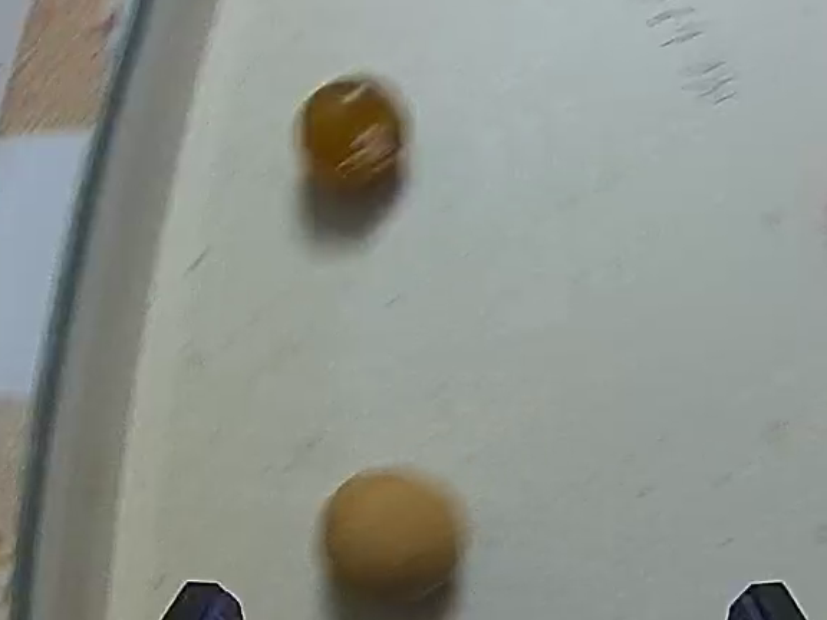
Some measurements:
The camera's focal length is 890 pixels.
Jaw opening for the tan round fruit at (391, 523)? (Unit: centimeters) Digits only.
2.5
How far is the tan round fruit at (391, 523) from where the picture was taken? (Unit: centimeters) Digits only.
15.0
